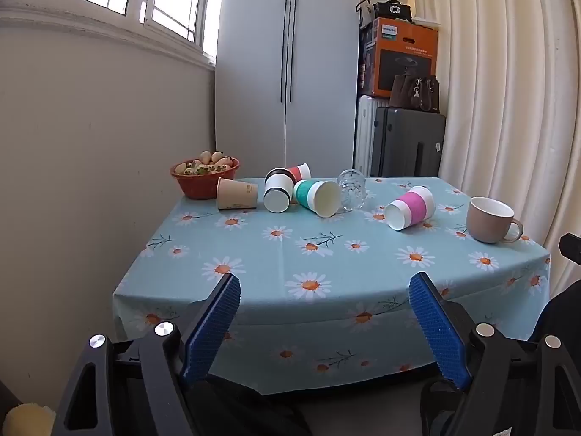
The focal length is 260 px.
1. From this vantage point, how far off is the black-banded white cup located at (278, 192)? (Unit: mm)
about 517 mm
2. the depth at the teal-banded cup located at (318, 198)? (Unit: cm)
about 50.6 cm
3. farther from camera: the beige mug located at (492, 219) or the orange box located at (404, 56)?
the orange box
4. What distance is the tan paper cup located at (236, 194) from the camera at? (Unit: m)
about 0.516 m
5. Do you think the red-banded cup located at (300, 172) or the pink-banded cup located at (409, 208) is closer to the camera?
the pink-banded cup
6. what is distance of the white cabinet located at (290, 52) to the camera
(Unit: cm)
about 152.7 cm
